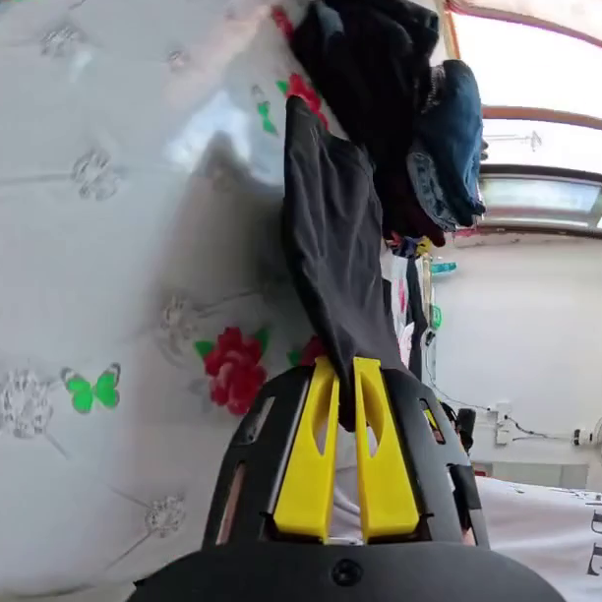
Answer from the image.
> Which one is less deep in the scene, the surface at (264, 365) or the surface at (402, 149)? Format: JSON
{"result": "surface at (264, 365)"}
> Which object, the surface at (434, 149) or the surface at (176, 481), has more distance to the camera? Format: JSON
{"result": "surface at (434, 149)"}
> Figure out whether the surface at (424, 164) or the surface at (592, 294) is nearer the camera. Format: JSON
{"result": "surface at (424, 164)"}
